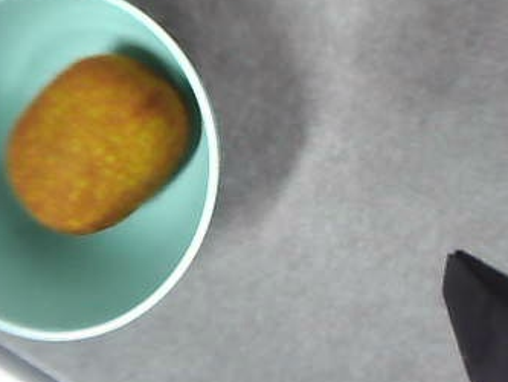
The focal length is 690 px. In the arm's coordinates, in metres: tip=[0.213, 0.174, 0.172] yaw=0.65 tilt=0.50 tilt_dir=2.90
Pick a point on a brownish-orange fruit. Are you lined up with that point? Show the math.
Brownish-orange fruit: pixel (102, 138)
Spot straight below the gripper: (313, 193)
Error right in the picture ~ -0.066 m
Error up in the picture ~ 0.021 m
Picture right, in the arm's axes = (cos(yaw), sin(yaw)) = (cos(0.65), sin(0.65)) = (0.796, 0.605)
Picture up, in the arm's axes = (-sin(yaw), cos(yaw)) = (-0.605, 0.796)
Move = error right * picture right + error up * picture up = -0.066 * (0.796, 0.605) + 0.021 * (-0.605, 0.796) = (-0.065, -0.023) m
Goal = tip + move = (0.213, 0.174) + (-0.065, -0.023) = (0.148, 0.151) m
Distance to move = sqrt((-0.065)**2 + (-0.023)**2) = 0.069 m
Lined up (within 0.02 m)? 0.069 >= 0.02, so no
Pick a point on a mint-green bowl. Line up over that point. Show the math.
Mint-green bowl: pixel (37, 283)
Spot straight below the gripper: (313, 193)
Error right in the picture ~ -0.095 m
Error up in the picture ~ -0.033 m
Picture right, in the arm's axes = (cos(yaw), sin(yaw)) = (cos(0.65), sin(0.65)) = (0.796, 0.605)
Picture up, in the arm's axes = (-sin(yaw), cos(yaw)) = (-0.605, 0.796)
Move = error right * picture right + error up * picture up = -0.095 * (0.796, 0.605) + (-0.033) * (-0.605, 0.796) = (-0.056, -0.084) m
Goal = tip + move = (0.213, 0.174) + (-0.056, -0.084) = (0.157, 0.090) m
Distance to move = sqrt((-0.056)**2 + (-0.084)**2) = 0.101 m
Lined up before moving (within 0.02 m)? 0.101 >= 0.02, so no
